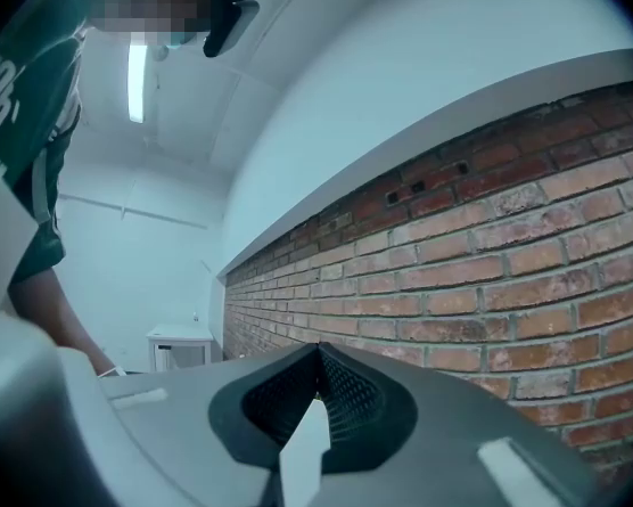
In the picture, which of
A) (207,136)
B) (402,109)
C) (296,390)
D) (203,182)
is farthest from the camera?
(203,182)

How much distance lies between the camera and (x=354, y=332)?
1.536ft

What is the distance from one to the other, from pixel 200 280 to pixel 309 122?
2288 mm

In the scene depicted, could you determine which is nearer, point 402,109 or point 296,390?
point 296,390

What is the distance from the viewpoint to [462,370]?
0.23m

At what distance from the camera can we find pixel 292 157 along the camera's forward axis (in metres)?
0.73

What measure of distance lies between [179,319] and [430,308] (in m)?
2.59

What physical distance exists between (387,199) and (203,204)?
8.999 feet

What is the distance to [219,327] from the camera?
200.1 cm

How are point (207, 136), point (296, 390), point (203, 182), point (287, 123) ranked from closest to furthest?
point (296, 390)
point (287, 123)
point (207, 136)
point (203, 182)

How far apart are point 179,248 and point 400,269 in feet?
8.61

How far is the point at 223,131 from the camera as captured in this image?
72.66 inches

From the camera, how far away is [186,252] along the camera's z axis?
205.1 centimetres

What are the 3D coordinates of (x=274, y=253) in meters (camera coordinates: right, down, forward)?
(-0.248, -0.001, 1.010)

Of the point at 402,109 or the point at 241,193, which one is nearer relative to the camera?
the point at 402,109

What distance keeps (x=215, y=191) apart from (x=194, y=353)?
2.37 metres

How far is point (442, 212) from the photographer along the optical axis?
0.34m

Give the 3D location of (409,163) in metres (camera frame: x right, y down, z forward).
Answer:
(0.262, -0.260, 0.425)

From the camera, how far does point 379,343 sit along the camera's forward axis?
15.68 inches

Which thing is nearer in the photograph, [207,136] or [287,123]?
[287,123]

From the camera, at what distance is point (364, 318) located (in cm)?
45.3

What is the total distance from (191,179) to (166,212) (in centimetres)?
67.1

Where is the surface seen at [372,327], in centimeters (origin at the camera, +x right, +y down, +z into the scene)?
(15.2, 19.9, 42.6)
